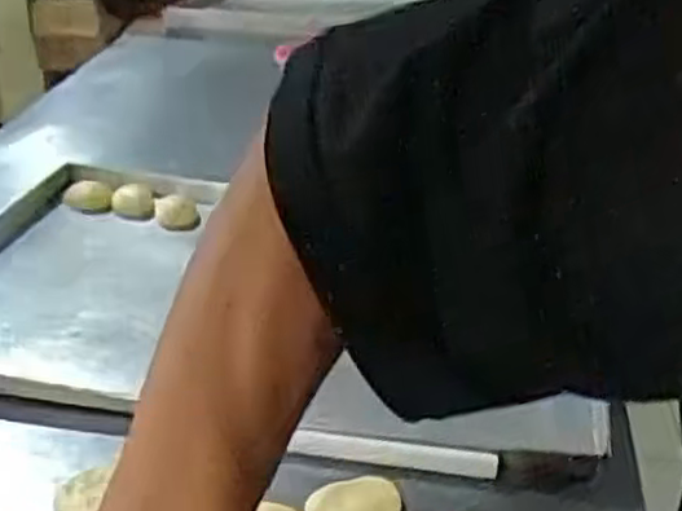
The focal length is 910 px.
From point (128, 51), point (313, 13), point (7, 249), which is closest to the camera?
point (7, 249)

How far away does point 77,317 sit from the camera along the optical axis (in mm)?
981

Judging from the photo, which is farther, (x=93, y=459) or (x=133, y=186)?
(x=133, y=186)

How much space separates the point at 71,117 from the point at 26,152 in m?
0.12

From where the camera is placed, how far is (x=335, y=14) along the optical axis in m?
2.04

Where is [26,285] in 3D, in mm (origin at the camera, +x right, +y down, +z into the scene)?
(-344, 33, 1026)

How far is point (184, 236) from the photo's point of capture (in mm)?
1129

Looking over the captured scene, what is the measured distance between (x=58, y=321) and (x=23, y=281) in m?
0.09

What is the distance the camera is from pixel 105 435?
0.82 metres

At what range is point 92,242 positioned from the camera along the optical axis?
112.8cm

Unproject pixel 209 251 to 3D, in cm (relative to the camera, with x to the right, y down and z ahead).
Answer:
(-4.6, -0.1, 32.0)

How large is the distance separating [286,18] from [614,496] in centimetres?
136.6

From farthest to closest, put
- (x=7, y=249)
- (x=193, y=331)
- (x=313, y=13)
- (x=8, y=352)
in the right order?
(x=313, y=13) → (x=7, y=249) → (x=8, y=352) → (x=193, y=331)

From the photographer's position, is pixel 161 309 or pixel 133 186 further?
pixel 133 186

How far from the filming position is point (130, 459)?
32.0 cm

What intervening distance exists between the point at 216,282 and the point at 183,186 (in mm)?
914

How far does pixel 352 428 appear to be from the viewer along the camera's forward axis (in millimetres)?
786

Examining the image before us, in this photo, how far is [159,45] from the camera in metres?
1.81

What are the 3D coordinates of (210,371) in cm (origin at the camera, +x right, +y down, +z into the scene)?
(-4.6, 4.1, 32.4)

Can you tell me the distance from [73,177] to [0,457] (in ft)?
1.62

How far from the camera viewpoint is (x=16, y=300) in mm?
1001

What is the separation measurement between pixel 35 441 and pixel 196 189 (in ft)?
1.57
